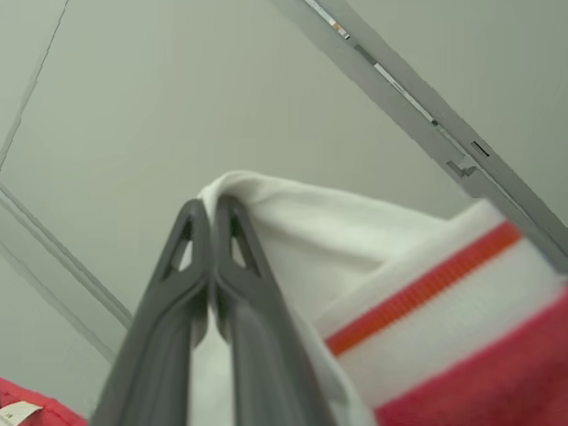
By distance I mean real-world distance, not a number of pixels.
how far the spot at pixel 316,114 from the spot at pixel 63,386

96.1 centimetres.

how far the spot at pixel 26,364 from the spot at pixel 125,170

59.8 centimetres.

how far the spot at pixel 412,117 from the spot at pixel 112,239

76.9 centimetres.

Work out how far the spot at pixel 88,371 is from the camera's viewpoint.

121.3 centimetres.

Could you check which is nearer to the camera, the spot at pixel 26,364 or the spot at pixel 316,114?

The spot at pixel 316,114.

